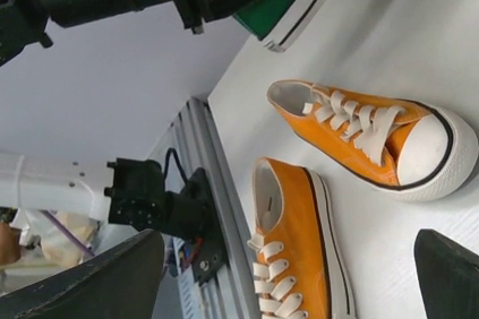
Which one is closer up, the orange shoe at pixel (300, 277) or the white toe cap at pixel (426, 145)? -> white toe cap
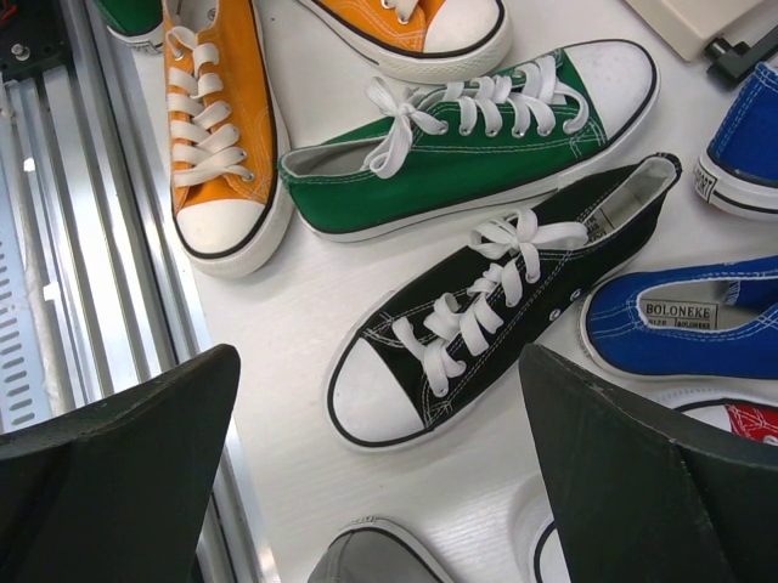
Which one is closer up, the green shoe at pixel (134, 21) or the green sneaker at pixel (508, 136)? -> green sneaker
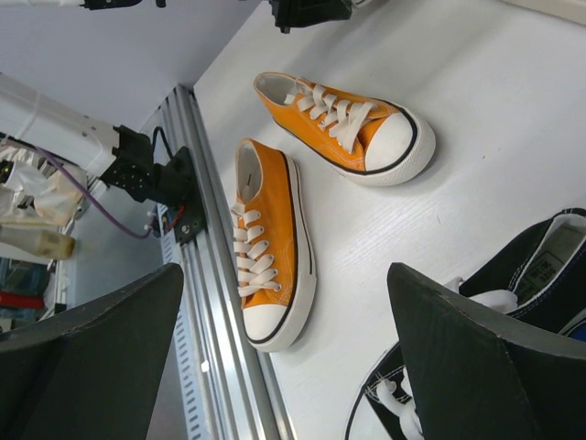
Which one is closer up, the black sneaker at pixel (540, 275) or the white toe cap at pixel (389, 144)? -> black sneaker
